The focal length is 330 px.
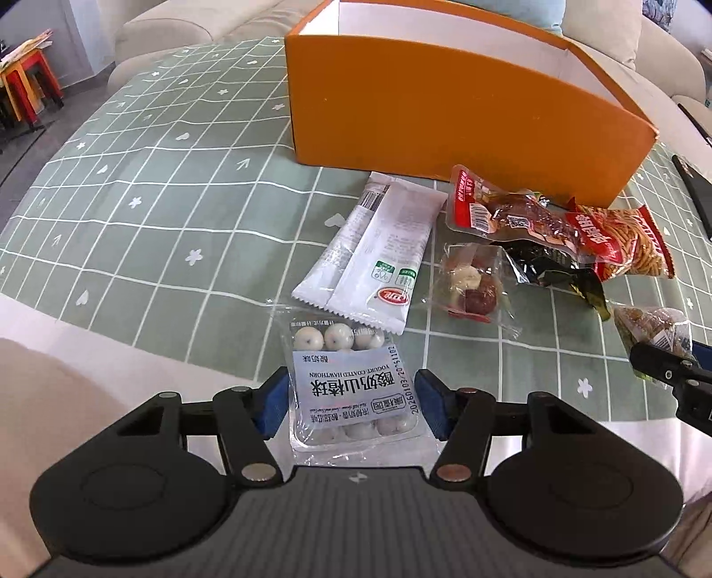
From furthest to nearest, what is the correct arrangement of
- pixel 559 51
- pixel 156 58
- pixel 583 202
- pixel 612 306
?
pixel 156 58 > pixel 559 51 > pixel 583 202 > pixel 612 306

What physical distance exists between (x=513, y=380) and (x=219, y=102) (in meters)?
0.406

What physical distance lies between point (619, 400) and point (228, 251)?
302mm

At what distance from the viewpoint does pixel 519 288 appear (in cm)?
21.5

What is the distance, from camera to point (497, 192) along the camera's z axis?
0.221 meters

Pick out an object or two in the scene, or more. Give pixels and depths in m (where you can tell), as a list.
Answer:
- red meat pack [511,213]: 0.201 m
- orange box [445,115]: 0.201 m
- clear candy bag [474,285]
- hawthorn-ball pack [352,383]: 0.143 m

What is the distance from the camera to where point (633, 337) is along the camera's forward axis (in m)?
0.154

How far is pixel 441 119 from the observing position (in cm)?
20.5

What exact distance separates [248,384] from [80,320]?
6.11 inches

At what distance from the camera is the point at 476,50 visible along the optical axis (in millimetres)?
303

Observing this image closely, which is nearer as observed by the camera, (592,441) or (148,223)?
(592,441)

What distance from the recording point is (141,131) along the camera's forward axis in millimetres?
300

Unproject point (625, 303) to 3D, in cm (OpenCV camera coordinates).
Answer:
(22.5, 0.6, 21.4)

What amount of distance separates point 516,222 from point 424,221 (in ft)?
0.213

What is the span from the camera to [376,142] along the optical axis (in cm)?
23.2

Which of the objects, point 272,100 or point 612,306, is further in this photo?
point 272,100

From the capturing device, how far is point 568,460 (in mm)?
56

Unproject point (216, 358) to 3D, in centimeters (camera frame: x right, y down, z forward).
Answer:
(-8.5, 3.7, 18.4)
